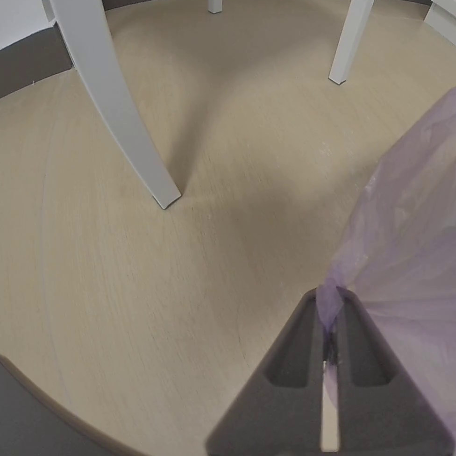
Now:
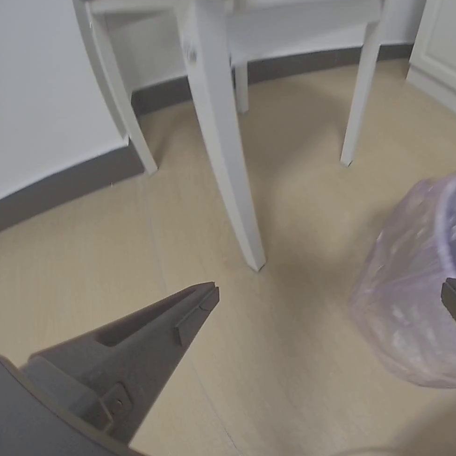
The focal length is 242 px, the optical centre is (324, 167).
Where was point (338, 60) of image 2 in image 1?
out of view
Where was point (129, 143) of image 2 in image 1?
[54, 26]
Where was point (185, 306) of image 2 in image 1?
on the gripper
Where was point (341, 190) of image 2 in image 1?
[323, 111]
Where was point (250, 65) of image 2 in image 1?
out of view
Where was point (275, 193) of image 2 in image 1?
[225, 101]
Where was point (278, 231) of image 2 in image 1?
[213, 152]
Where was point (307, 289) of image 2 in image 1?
[237, 250]
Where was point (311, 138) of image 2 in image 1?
[295, 48]
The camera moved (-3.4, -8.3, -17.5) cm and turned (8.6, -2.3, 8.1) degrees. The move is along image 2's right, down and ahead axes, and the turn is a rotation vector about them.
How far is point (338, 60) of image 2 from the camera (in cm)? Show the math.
In image 1: out of view, so can't triangulate
Estimated depth ≈ 102.5 cm
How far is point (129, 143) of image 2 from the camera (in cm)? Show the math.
In image 1: (54, 26)
Lens distortion: too large to triangulate
Estimated depth ≈ 45.2 cm
